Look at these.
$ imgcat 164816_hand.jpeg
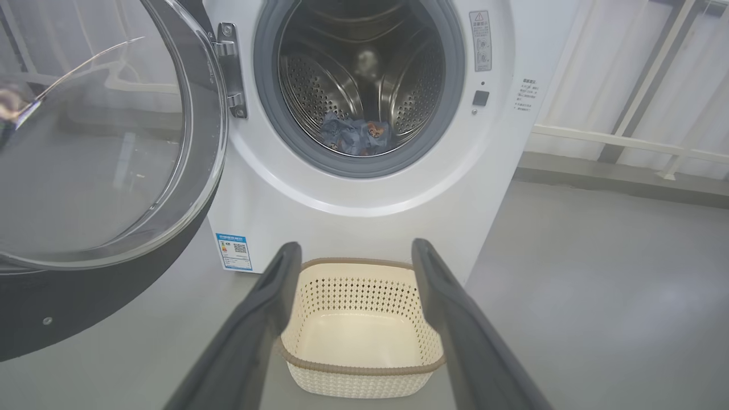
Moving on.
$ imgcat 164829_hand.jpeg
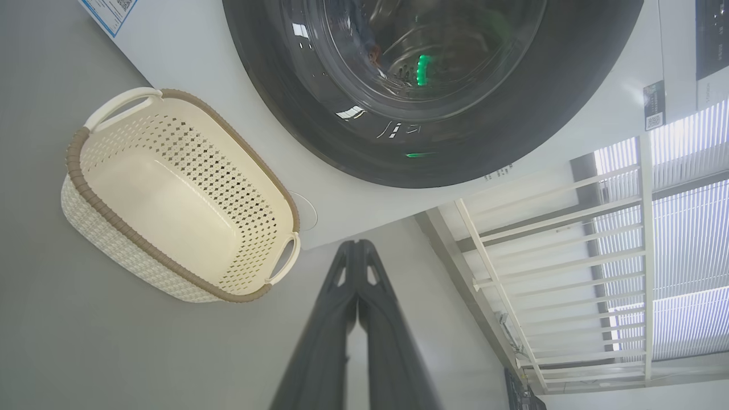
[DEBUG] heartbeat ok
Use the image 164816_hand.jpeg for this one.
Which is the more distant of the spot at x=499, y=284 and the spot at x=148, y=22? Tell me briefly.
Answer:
the spot at x=499, y=284
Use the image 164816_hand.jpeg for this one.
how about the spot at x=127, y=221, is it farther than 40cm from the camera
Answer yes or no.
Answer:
no
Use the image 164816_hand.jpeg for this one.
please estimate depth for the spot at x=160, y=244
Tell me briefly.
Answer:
Roughly 25.1cm.
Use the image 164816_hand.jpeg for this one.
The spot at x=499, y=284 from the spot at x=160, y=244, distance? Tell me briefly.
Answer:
~73.2cm
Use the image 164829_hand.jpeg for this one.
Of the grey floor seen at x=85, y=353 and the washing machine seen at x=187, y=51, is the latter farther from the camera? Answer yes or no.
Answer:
yes
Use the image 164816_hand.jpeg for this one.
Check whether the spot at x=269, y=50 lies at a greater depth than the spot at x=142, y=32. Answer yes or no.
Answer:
yes
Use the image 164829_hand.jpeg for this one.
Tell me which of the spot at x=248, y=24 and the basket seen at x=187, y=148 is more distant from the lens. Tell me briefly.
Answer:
Farther: the basket seen at x=187, y=148
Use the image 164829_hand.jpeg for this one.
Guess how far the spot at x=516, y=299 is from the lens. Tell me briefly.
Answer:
That's 184.5cm.
